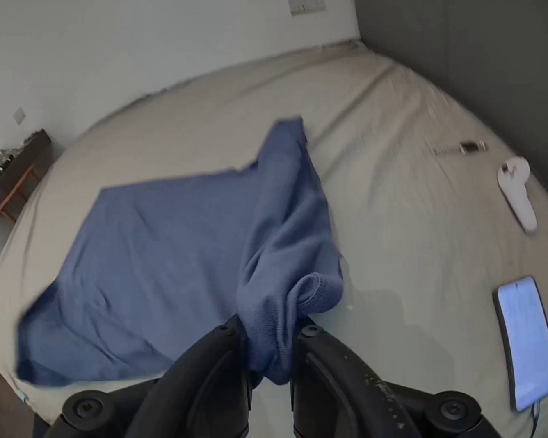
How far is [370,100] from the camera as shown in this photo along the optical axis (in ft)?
1.652

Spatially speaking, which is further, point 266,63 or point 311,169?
point 266,63

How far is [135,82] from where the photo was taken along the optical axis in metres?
1.050

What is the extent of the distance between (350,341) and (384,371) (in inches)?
2.02

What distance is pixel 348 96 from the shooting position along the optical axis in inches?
21.07

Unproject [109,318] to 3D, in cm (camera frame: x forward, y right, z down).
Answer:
(27.6, -25.1, 15.3)

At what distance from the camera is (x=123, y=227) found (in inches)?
16.47

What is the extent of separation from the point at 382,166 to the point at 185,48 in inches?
47.30

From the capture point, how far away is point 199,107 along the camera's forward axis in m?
0.726

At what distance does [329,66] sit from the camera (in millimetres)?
722

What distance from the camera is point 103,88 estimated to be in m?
1.028

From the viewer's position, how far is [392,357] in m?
0.196

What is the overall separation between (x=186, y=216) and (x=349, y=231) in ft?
0.866

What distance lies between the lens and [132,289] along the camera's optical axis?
1.011 ft

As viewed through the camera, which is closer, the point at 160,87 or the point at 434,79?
the point at 434,79

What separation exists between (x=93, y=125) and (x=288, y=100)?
147.2cm

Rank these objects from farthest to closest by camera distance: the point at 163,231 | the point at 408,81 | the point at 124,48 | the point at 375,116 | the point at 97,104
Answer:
the point at 97,104
the point at 124,48
the point at 408,81
the point at 375,116
the point at 163,231

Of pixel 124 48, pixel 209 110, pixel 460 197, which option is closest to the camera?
pixel 460 197

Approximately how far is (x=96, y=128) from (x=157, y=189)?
121.0 centimetres

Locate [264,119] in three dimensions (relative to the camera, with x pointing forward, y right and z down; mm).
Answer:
(549, -24, -251)

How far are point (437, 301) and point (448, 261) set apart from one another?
5.8cm

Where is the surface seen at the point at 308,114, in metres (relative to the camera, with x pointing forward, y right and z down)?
(0.515, 0.082, -0.250)

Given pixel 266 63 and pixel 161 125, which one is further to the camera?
pixel 266 63
